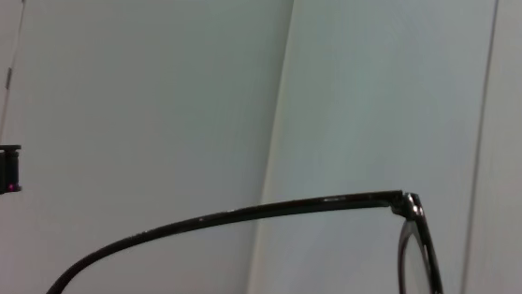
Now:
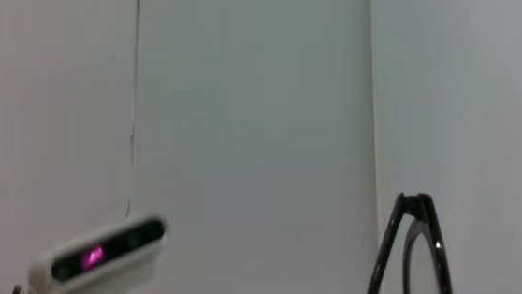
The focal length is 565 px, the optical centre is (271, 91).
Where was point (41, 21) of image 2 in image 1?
out of view
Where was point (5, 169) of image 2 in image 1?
out of view
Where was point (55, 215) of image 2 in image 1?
out of view
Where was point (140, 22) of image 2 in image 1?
out of view
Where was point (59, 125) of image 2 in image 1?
out of view
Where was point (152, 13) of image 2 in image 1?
out of view
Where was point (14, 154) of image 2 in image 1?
out of view
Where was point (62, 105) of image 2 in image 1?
out of view
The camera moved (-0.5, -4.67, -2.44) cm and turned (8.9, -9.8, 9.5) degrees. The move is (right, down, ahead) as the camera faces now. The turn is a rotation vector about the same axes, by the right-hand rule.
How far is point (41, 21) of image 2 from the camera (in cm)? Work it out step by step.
Same point in image 1: out of view, so can't triangulate
Depth by eye ≈ 74.4 cm
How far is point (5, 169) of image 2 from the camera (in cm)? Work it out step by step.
Same point in image 1: out of view, so can't triangulate
Depth by eye ≈ 72.3 cm
